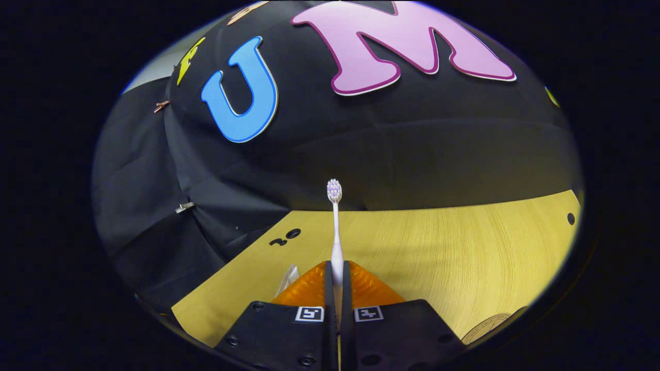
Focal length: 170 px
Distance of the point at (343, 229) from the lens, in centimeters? 41.4 centimeters
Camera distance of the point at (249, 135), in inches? 15.1 inches
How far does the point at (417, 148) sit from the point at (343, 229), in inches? 10.9 inches
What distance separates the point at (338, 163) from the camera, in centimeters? 37.3 centimeters
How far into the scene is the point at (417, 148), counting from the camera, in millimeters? 275 millimeters
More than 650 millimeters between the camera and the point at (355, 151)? no
